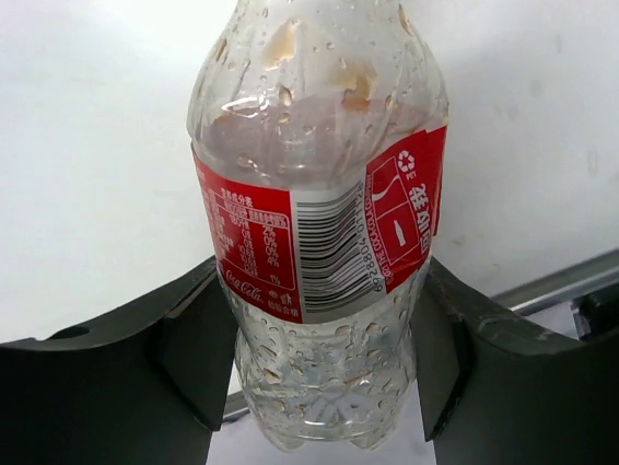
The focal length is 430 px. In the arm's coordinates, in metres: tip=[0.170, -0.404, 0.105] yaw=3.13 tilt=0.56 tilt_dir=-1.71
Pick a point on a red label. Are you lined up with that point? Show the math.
Red label: pixel (307, 256)
Where the gripper would land: (326, 254)
Gap right in the picture ≈ -0.005 m
Gap up in the picture ≈ 0.022 m
Picture right, in the arm's axes = (cos(yaw), sin(yaw)) = (cos(3.13), sin(3.13)) = (-1.000, 0.012)
Picture up, in the arm's axes = (-sin(yaw), cos(yaw)) = (-0.012, -1.000)
Move = gap right · picture right + gap up · picture up = -0.005 · (-1.000, 0.012) + 0.022 · (-0.012, -1.000) = (0.005, -0.022) m
Goal = tip + move = (0.170, -0.404) + (0.005, -0.022) = (0.175, -0.426) m
Distance to move = √(0.005² + (-0.022)²) = 0.023 m
Lined up (within 0.02 m)? 0.023 ≥ 0.02, so no
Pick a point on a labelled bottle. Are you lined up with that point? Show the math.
Labelled bottle: pixel (317, 120)
Where the gripper would land: (326, 254)
Gap right in the picture ≈ -0.003 m
Gap up in the picture ≈ 0.052 m
Picture right, in the arm's axes = (cos(yaw), sin(yaw)) = (cos(3.13), sin(3.13)) = (-1.000, 0.012)
Picture up, in the arm's axes = (-sin(yaw), cos(yaw)) = (-0.012, -1.000)
Move = gap right · picture right + gap up · picture up = -0.003 · (-1.000, 0.012) + 0.052 · (-0.012, -1.000) = (0.002, -0.052) m
Goal = tip + move = (0.170, -0.404) + (0.002, -0.052) = (0.172, -0.456) m
Distance to move = √(0.002² + (-0.052)²) = 0.052 m
Lined up (within 0.02 m)? 0.052 ≥ 0.02, so no
